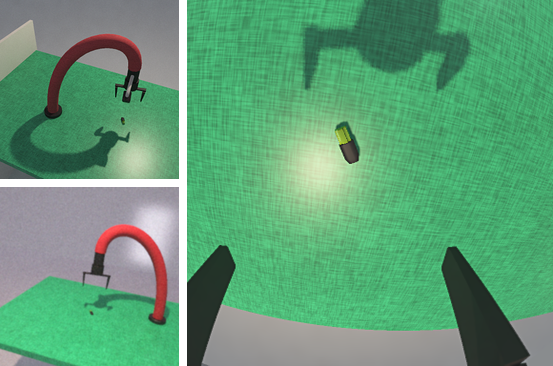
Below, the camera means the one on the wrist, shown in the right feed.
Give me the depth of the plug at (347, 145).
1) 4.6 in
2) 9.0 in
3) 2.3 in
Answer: 2
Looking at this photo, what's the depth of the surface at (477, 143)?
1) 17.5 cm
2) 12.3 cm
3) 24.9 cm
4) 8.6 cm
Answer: 3
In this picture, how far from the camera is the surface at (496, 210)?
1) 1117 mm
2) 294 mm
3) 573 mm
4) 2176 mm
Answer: 2
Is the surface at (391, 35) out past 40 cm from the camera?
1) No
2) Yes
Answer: 1
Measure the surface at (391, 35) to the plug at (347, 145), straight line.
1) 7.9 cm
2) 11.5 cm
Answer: 2
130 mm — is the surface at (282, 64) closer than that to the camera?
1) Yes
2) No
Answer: 2
